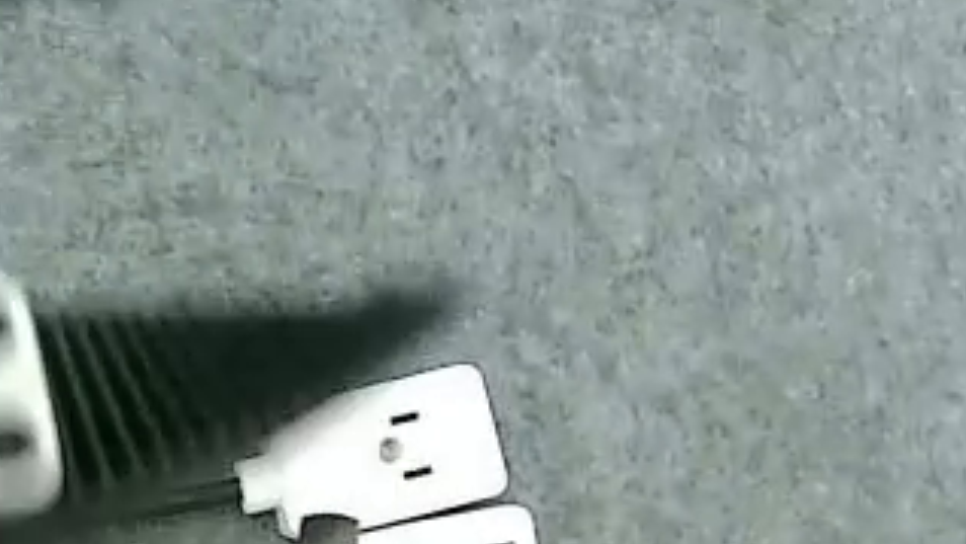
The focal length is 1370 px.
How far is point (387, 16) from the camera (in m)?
0.323
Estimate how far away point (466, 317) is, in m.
0.323
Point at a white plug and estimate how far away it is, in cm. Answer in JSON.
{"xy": [396, 451], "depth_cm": 29.1}
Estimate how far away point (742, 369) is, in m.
0.349
